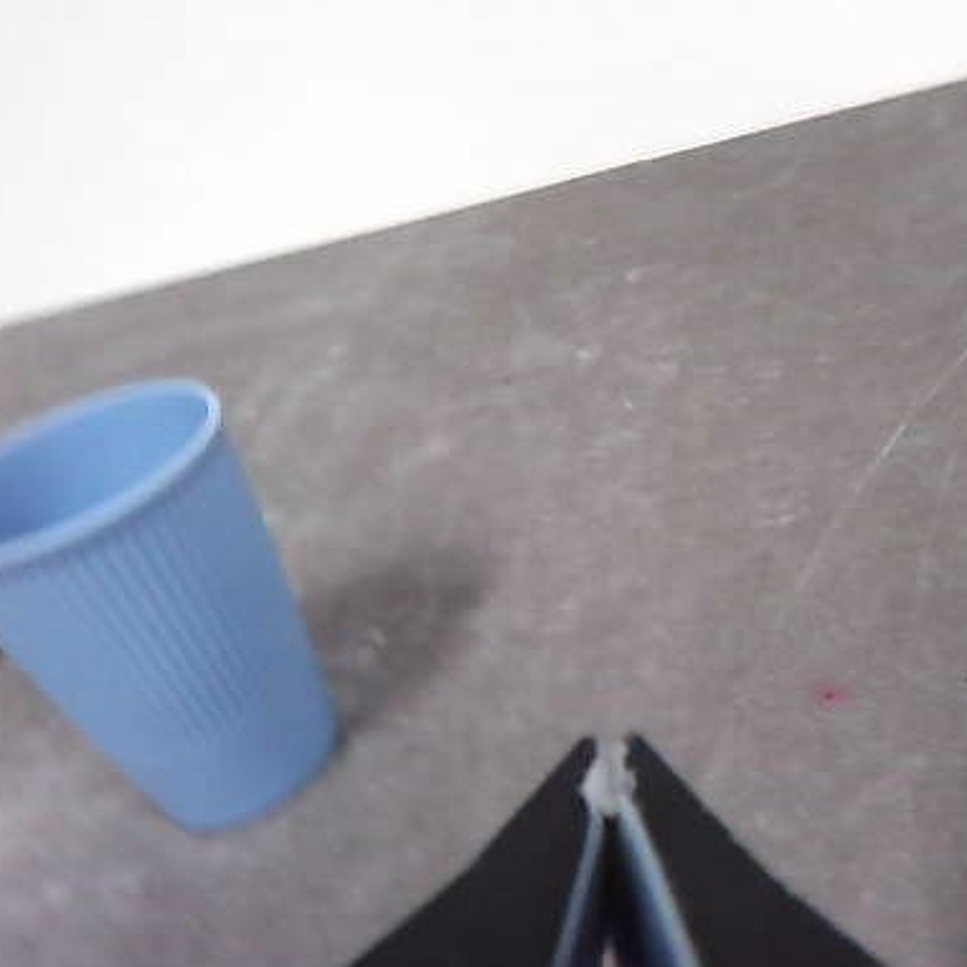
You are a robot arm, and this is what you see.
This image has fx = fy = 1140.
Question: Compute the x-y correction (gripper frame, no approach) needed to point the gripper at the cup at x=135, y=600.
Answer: The alignment correction needed for the cup at x=135, y=600 in the tool frame is 11.0 centimeters to the left and 3.6 centimeters down.

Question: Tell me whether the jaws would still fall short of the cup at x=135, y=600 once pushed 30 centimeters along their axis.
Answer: no

